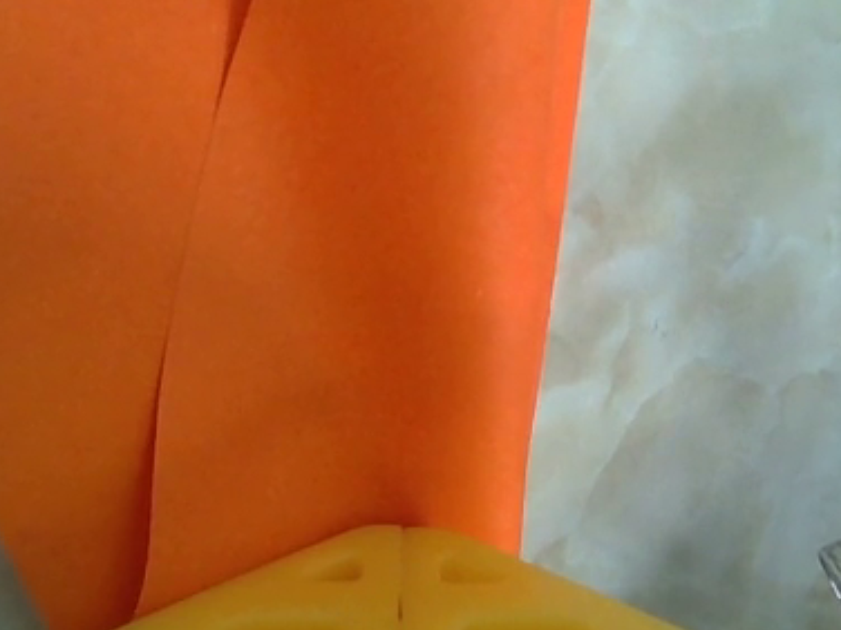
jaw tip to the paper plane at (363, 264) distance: 36 millimeters.
